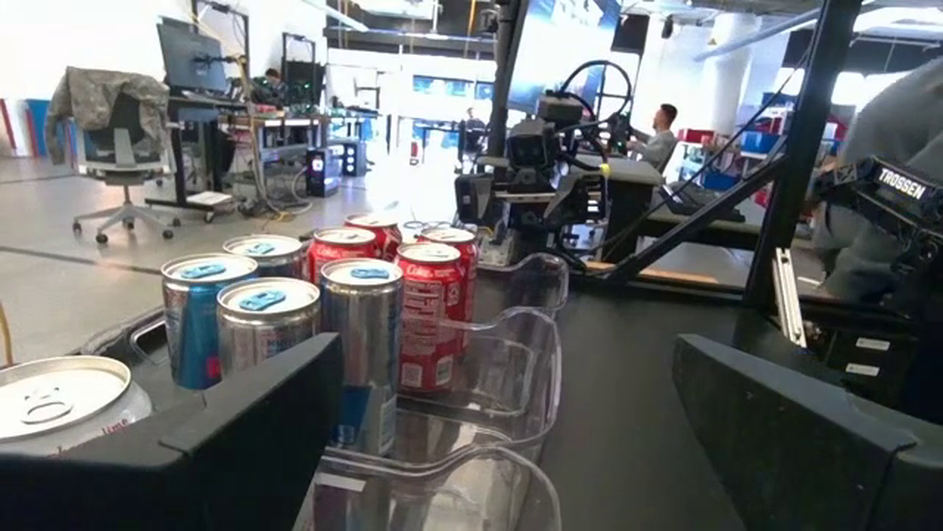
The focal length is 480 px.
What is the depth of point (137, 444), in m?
0.059
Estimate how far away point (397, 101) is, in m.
4.195
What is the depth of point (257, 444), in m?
0.072
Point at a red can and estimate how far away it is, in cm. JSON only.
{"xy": [428, 260], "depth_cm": 39.7}
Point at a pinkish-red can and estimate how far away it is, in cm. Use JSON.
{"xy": [377, 223], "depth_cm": 48.1}
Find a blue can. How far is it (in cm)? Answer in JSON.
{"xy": [276, 251], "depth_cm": 34.1}
